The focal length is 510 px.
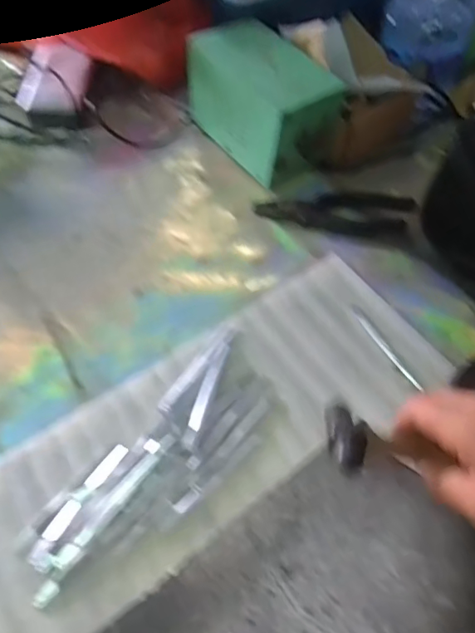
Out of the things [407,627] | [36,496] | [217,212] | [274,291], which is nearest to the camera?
[407,627]

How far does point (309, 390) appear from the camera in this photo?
1.466 feet

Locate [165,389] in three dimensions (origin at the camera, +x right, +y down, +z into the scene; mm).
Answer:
(-63, 63, 443)

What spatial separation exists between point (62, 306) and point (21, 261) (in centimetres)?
7.9

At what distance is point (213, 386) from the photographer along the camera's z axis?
0.439m

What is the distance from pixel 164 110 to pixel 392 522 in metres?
0.546

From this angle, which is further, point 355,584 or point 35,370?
point 35,370

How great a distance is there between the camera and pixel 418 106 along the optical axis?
0.645 m

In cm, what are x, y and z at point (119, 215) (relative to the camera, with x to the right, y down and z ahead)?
(-13.0, -11.1, 55.8)

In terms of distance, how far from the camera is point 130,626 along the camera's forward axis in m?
0.306

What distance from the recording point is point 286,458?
415mm

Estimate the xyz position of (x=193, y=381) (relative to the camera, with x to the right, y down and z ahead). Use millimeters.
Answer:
(-38, 56, 440)

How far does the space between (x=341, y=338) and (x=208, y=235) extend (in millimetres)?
180

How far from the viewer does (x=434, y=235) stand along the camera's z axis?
0.543 meters

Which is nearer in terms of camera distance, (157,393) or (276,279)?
(157,393)

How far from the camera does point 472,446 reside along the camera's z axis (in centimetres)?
28.4

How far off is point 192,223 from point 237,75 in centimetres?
15.9

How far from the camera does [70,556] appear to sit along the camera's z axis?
0.373 meters

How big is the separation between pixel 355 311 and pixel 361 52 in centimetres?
35.6

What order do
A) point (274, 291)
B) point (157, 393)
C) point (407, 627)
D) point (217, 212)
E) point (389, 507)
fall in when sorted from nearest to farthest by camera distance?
point (407, 627), point (389, 507), point (157, 393), point (274, 291), point (217, 212)

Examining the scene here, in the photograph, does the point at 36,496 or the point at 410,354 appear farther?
the point at 410,354

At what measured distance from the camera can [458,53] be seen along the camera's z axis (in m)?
0.597

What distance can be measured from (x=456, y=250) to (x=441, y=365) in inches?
5.28
